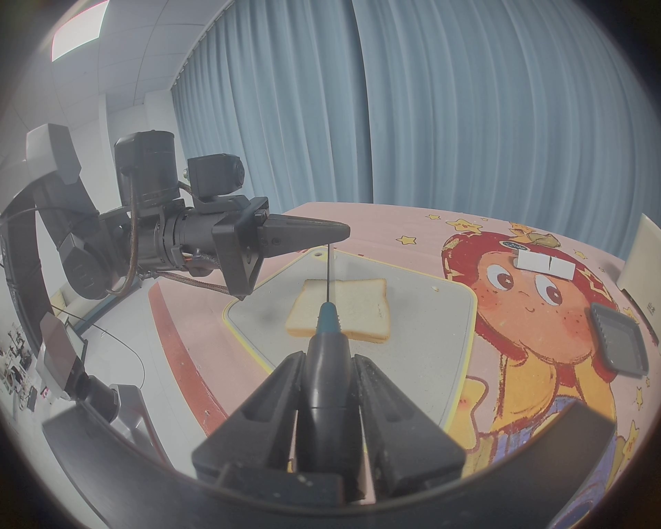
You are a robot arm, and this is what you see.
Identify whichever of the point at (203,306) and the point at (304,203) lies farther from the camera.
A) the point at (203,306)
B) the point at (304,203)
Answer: B
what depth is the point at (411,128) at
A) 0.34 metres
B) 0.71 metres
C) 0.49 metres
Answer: B
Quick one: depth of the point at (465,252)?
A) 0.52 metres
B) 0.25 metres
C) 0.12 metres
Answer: B
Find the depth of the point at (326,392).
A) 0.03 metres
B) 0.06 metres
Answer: B
